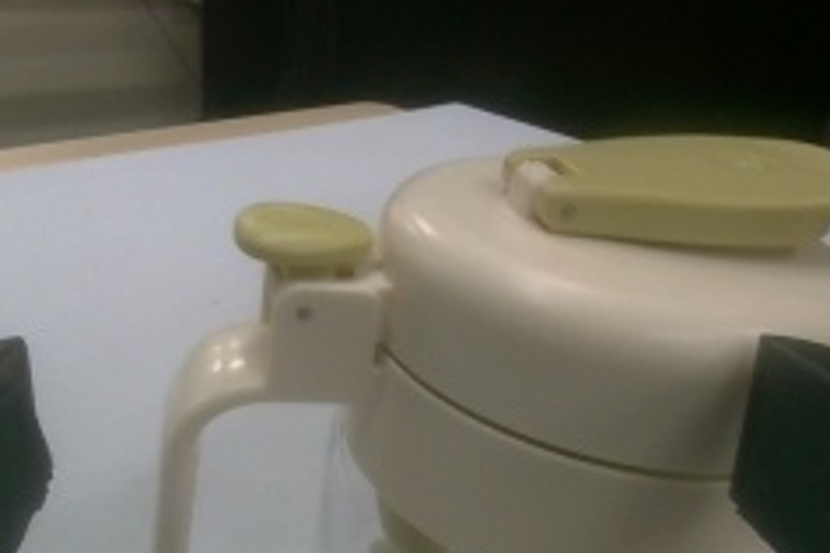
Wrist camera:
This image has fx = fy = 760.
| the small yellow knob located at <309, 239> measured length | 21mm |
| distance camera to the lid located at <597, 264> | 108mm |
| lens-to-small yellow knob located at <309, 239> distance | 114mm |
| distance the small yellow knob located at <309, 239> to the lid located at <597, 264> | 41mm |
